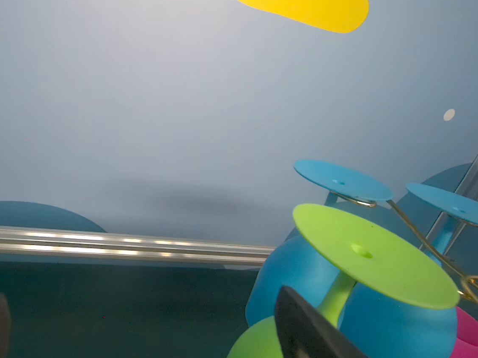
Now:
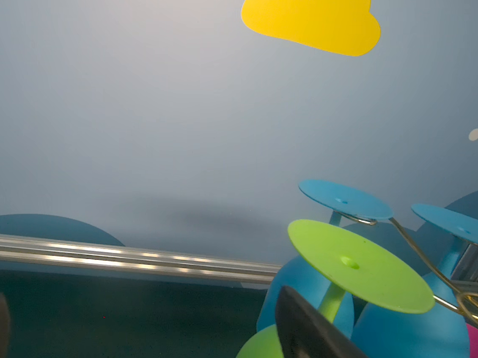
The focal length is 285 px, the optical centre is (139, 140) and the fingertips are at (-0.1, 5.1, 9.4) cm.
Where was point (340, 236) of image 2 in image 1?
[348, 221]
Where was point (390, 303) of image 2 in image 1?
[413, 298]
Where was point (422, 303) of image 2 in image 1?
[449, 297]
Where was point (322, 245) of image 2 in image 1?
[331, 232]
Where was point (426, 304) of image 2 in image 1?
[452, 298]
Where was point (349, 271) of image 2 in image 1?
[362, 260]
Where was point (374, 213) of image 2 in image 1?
[373, 195]
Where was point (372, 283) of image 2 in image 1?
[388, 274]
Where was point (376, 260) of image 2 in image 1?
[387, 247]
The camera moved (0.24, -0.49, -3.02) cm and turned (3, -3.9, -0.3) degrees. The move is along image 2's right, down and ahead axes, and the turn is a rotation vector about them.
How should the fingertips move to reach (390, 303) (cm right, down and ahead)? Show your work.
In image 1: (413, 298)
Lens distortion: small
With the camera's turn undone = (413, 298) rotated by (-3, 3.9, 0.3) degrees = (462, 333)
Disparity in x = 462 - 390 = 72 px
Pixels from centre = 462 - 139 = 323 px
Depth = (focal length · move right - pixels from centre · move ahead) / disparity = (285 · 0.24 - 323 · (-3.02)) / 72 = (68.4 - (-975.46)) / 72 = 1043.86 / 72 = 14.5 cm
Right of the camera ≈ 12.8 cm
Down from the camera ≈ 7.7 cm
From the fingertips = (right, down, depth) - fingertips = (12.8, 7.7, 14.5) - (-0.1, 5.1, 9.4) = (12.9, 2.6, 5.1) cm
Would the fingertips close on that exact spot? no
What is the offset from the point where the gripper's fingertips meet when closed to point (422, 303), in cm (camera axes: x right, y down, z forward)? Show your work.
In image 1: (449, 297)
Lens distortion: small
With the camera's turn undone = (449, 297) rotated by (-3, 3.9, 0.3) degrees = (506, 333)
Disparity in x = 506 - 422 = 84 px
Pixels from centre = 506 - 139 = 367 px
Depth = (focal length · move right - pixels from centre · move ahead) / disparity = (285 · 0.24 - 367 · (-3.02)) / 84 = (68.4 - (-1108.34)) / 84 = 1176.74 / 84 = 14.0 cm
Right of the camera ≈ 14.0 cm
Down from the camera ≈ 7.4 cm
From the fingertips = (right, down, depth) - fingertips = (14.0, 7.4, 14.0) - (-0.1, 5.1, 9.4) = (14.1, 2.3, 4.6) cm
Would the fingertips close on that exact spot? no
